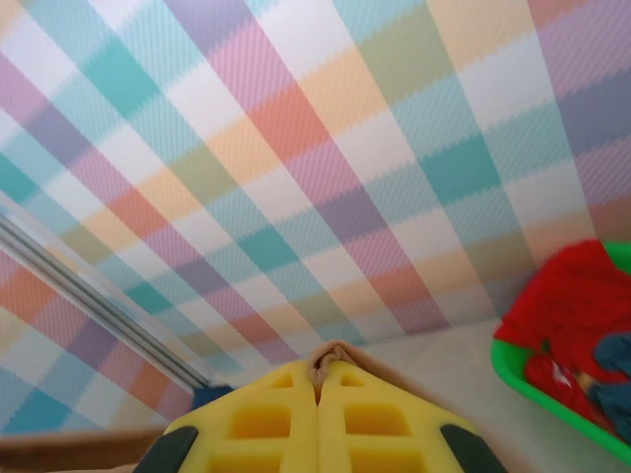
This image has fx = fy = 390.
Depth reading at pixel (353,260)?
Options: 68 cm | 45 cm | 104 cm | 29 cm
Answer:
68 cm
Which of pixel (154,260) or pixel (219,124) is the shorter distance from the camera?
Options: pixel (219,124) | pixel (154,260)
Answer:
pixel (219,124)
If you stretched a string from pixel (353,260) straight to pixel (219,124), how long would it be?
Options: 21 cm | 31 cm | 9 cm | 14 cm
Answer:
31 cm
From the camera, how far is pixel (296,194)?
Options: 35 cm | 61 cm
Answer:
61 cm
